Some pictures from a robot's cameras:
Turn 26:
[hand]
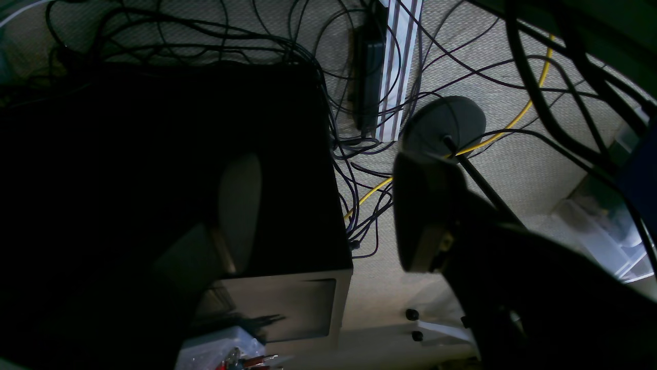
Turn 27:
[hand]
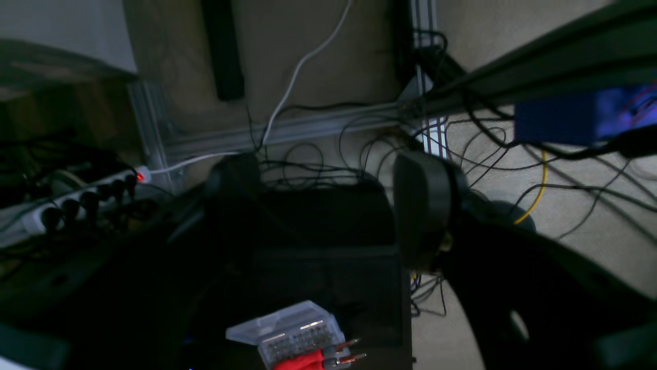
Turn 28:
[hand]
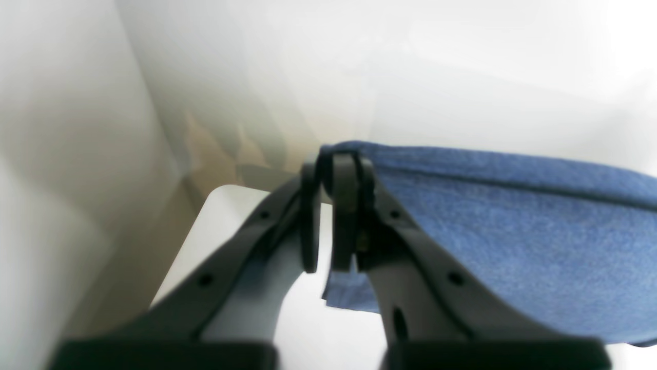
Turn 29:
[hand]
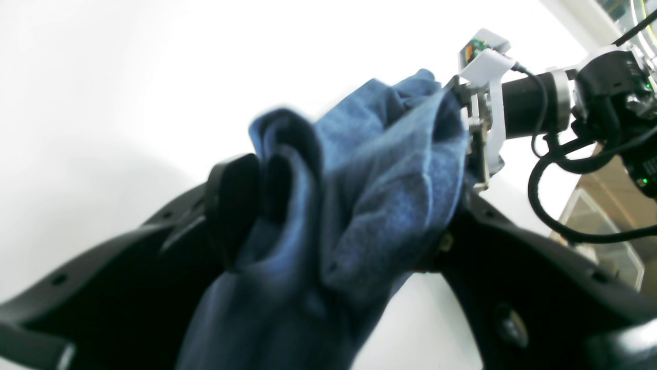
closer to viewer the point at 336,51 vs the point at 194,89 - The point at 194,89.
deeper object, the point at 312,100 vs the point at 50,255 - The point at 312,100.
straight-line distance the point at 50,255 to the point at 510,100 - 40.7 cm.
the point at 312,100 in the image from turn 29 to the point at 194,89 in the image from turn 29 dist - 12.4 cm.
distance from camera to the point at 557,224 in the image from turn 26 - 115.4 cm.
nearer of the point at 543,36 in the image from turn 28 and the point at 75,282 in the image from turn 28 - The point at 543,36 in the image from turn 28.
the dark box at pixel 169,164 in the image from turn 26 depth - 33.9 cm.
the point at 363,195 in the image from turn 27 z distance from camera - 69.8 cm.
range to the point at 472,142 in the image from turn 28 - 59.9 cm.
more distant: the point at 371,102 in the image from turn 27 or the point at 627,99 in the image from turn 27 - The point at 371,102 in the image from turn 27.
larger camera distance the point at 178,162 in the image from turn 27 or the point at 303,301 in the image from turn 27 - The point at 178,162 in the image from turn 27.
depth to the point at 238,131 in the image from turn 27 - 87.4 cm.
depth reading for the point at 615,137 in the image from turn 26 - 93.6 cm.
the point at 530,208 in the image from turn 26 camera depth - 113.4 cm.
